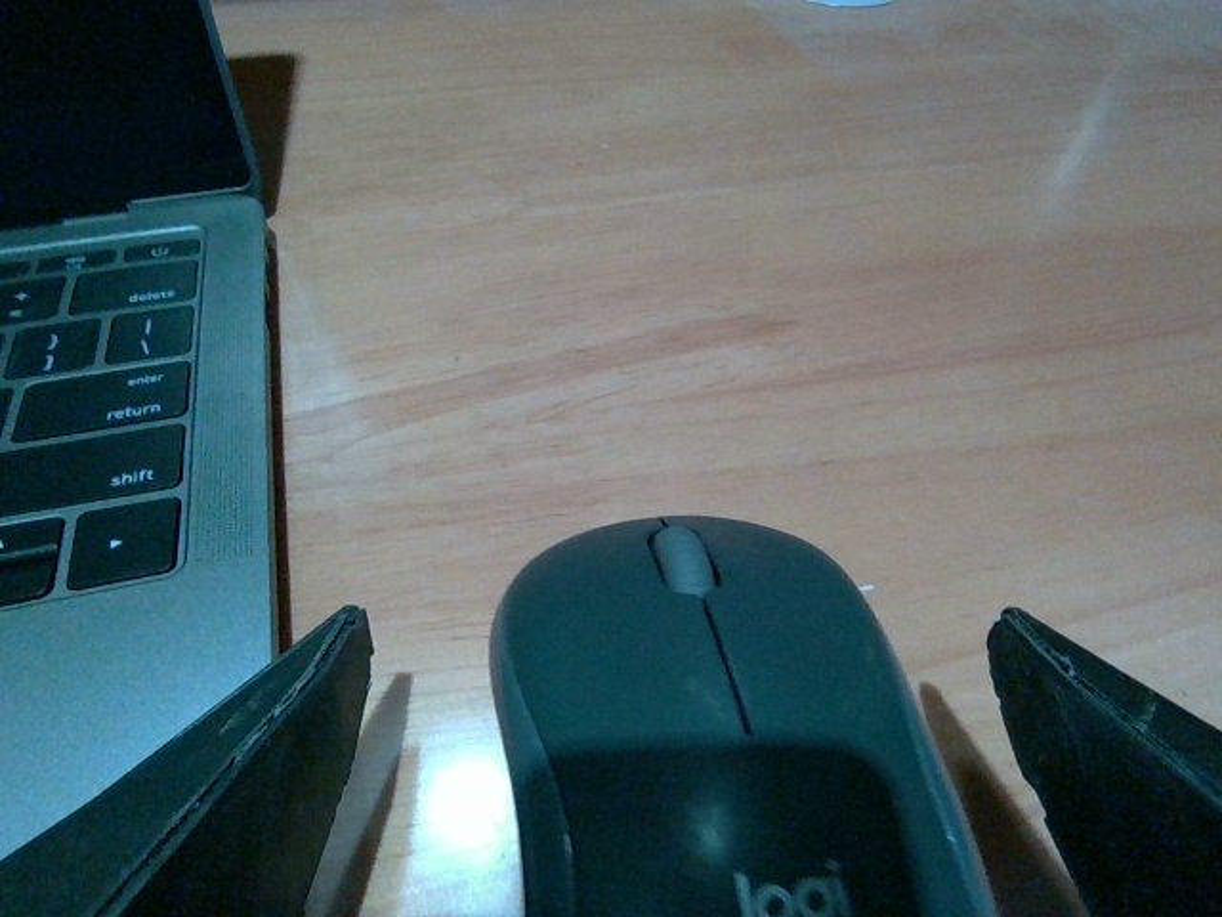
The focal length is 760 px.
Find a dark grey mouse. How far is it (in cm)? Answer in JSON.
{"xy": [716, 736], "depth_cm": 8.7}
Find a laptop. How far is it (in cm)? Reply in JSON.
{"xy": [94, 476], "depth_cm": 14.4}
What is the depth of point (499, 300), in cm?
20.8
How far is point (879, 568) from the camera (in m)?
0.155
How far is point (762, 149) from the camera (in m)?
0.272
